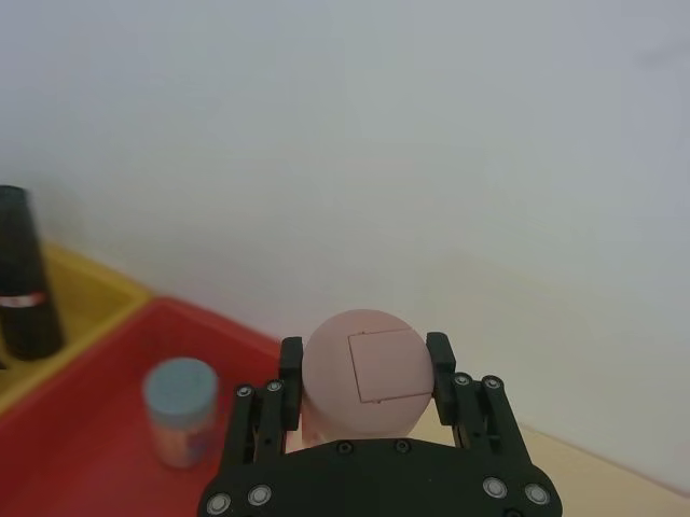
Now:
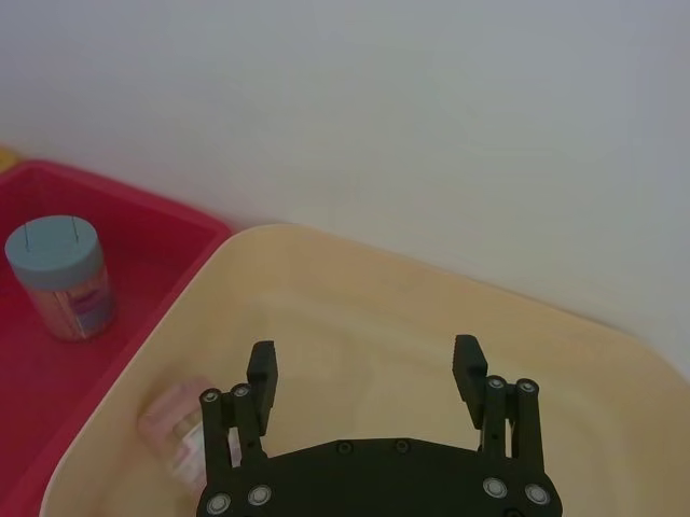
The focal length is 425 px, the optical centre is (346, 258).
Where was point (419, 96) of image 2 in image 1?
[508, 288]
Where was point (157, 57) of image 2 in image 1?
[282, 234]
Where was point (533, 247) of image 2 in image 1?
[612, 420]
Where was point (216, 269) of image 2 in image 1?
hidden
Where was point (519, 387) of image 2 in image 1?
on the gripper
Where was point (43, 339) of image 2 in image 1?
[152, 465]
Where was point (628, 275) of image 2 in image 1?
out of view
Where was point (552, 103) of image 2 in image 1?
[631, 308]
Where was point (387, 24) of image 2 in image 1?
[484, 235]
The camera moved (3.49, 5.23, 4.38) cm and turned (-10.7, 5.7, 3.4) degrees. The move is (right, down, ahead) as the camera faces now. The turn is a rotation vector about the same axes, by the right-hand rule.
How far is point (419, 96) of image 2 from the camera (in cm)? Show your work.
In image 1: (508, 288)
Lens distortion: small
Without the rotation = (508, 288) rotated by (10.7, -5.7, -3.4) degrees = (461, 200)
Parallax in y = 200 - 96 = 104 px
Pixels from centre = 200 - 258 = -58 px
Depth = (focal length · move down - pixels from centre · move ahead) / parallax = (425 · 5.23 - (-58) · 4.38) / 104 = (2222.75 - (-254.04)) / 104 = 2476.79 / 104 = 23.8 cm
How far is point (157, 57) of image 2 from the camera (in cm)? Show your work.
In image 1: (282, 234)
Lens distortion: small
Without the rotation = (282, 234) rotated by (10.7, -5.7, -3.4) degrees = (232, 157)
Parallax in y = 157 - 57 = 100 px
Pixels from centre = 157 - 258 = -101 px
Depth = (focal length · move down - pixels from centre · move ahead) / parallax = (425 · 5.23 - (-101) · 4.38) / 100 = (2222.75 - (-442.38)) / 100 = 2665.13 / 100 = 26.7 cm
